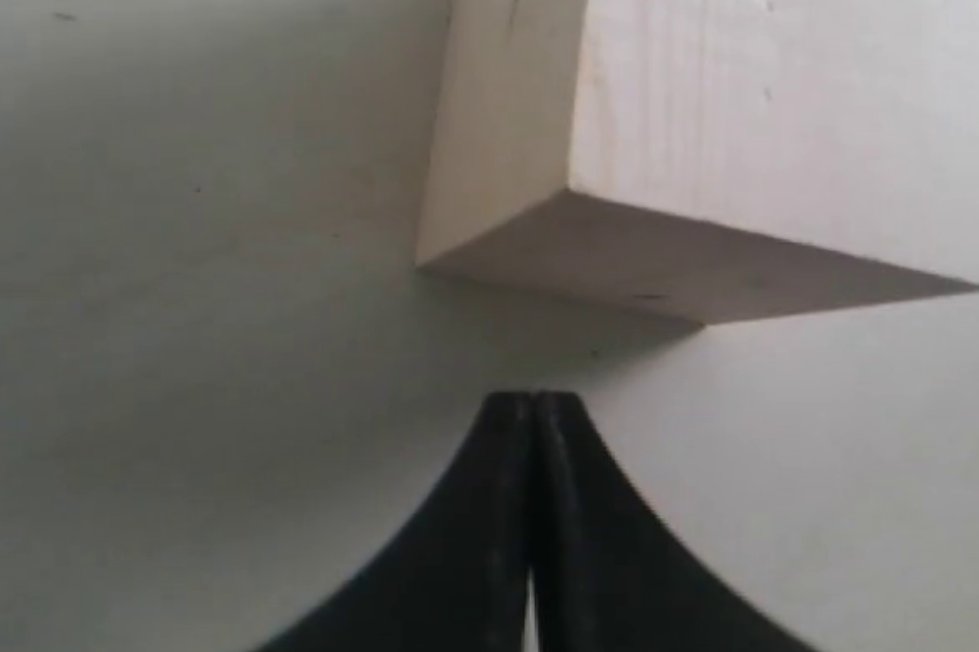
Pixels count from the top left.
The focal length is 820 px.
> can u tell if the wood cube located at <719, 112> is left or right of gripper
right
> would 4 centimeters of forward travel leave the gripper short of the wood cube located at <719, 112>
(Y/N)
N
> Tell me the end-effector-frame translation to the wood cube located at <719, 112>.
2.6 centimeters right, then 4.6 centimeters up, then 1.8 centimeters forward
